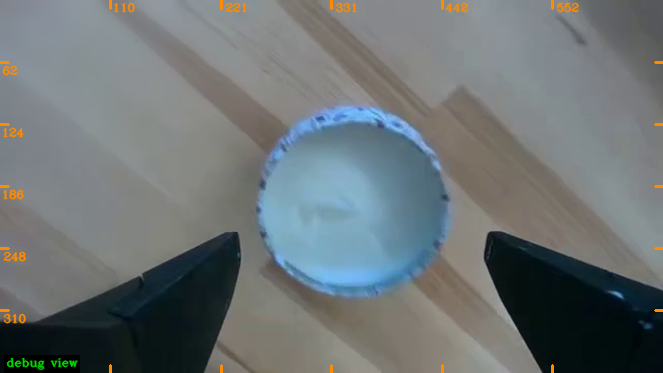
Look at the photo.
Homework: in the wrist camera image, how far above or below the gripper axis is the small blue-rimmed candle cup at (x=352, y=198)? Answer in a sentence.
The small blue-rimmed candle cup at (x=352, y=198) is 0.5 in up.
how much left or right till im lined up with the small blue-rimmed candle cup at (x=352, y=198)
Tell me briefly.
0.2 in left, approximately.
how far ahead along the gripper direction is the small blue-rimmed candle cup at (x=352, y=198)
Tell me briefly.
Something like 0.3 in.
